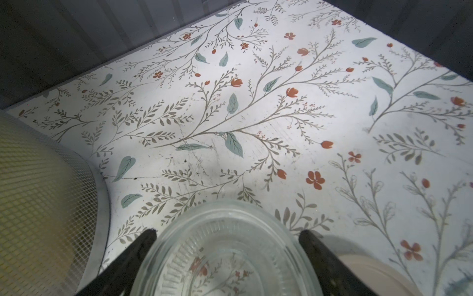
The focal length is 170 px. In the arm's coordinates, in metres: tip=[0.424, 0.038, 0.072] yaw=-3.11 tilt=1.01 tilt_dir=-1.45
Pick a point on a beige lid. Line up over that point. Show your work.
Beige lid: pixel (380, 276)
Where the gripper would land: (239, 244)
Error right in the picture ~ 0.096 m
Error up in the picture ~ -0.018 m
Picture right, in the arm's axes = (cos(yaw), sin(yaw)) = (cos(-3.11), sin(-3.11)) = (-1.000, -0.032)
Picture up, in the arm's axes = (-sin(yaw), cos(yaw)) = (0.032, -1.000)
Move = error right * picture right + error up * picture up = 0.096 * (-1.000, -0.032) + (-0.018) * (0.032, -1.000) = (-0.097, 0.015) m
New position = tip + move = (0.424, 0.038) + (-0.097, 0.015) = (0.327, 0.053) m
Length of the move = sqrt((-0.097)**2 + 0.015**2) = 0.098 m
Lined up before the move (within 0.02 m)? 0.098 >= 0.02, so no
